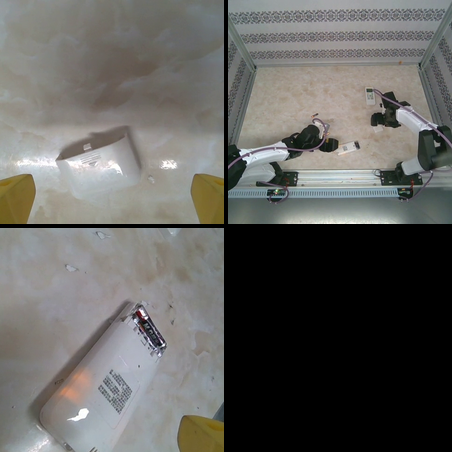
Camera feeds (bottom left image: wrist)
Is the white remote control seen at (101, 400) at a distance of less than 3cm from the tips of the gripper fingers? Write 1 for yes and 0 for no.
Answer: 0
